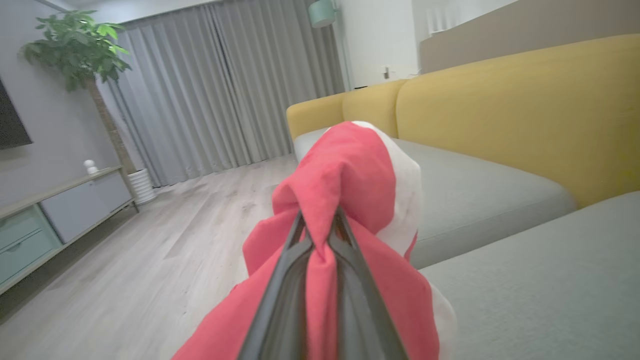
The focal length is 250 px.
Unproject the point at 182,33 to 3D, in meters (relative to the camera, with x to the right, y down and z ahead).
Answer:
(-1.662, -1.908, 2.873)

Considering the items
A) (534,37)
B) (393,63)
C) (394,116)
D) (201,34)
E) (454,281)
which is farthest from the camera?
(201,34)

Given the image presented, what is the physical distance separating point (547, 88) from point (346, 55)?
2.69 metres

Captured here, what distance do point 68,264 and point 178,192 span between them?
133.2 cm

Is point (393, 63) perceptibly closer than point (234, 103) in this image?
Yes

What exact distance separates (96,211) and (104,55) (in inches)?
59.66

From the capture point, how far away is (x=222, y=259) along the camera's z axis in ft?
4.19

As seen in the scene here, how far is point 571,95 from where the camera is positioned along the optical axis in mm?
598

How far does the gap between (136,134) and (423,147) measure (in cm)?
348.7

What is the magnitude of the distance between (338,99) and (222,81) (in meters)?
1.60

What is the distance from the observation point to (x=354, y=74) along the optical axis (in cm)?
285.7

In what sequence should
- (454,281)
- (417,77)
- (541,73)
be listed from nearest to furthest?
(454,281), (541,73), (417,77)

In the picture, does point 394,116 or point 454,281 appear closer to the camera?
point 454,281

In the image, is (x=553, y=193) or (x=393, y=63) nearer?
(x=553, y=193)

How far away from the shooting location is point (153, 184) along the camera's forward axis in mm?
3307

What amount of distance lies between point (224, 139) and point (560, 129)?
11.045 ft

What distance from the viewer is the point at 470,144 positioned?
0.98m

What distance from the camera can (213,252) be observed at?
136.0 cm

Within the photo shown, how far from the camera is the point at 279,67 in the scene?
3182 mm

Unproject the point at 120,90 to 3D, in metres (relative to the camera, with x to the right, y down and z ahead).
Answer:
(-2.461, -1.241, 2.908)

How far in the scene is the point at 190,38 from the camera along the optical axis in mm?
2902

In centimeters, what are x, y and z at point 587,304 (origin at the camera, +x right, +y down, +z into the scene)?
(32.5, 13.7, 27.8)

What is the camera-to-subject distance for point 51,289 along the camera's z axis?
134.9 centimetres
